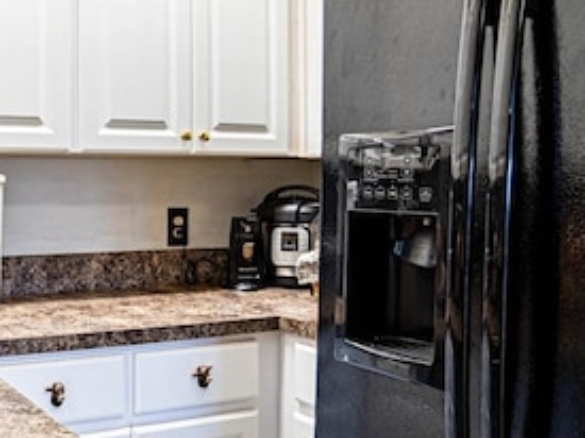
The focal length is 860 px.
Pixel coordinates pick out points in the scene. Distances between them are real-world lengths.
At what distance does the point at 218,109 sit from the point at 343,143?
3.30 feet

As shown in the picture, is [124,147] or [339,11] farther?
[124,147]

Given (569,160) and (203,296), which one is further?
(203,296)

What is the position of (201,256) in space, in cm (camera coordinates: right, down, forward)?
(-31, 12, 286)

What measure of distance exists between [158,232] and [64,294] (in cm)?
38

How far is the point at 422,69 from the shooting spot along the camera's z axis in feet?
4.79

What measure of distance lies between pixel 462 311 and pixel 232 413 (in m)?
1.07

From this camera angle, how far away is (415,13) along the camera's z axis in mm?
1477

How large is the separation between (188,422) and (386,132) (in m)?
1.00

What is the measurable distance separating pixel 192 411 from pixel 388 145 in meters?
0.98

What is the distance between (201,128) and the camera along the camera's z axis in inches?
99.7

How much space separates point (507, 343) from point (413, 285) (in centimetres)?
34

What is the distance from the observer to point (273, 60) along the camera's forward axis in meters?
2.66

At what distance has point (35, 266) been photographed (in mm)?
2524

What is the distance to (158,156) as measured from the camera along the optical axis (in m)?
2.67

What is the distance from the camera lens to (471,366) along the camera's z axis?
1.29 metres

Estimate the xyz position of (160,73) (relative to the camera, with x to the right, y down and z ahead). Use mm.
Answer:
(-377, -417, 2438)

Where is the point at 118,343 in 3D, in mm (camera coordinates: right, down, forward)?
(-414, 297, 2028)

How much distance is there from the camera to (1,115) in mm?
2176

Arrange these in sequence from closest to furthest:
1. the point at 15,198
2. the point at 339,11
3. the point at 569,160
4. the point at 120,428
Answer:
the point at 569,160 → the point at 339,11 → the point at 120,428 → the point at 15,198

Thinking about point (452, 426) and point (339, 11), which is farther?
point (339, 11)

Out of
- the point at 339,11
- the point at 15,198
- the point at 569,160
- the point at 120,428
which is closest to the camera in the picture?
the point at 569,160

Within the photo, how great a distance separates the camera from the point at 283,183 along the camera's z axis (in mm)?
3050
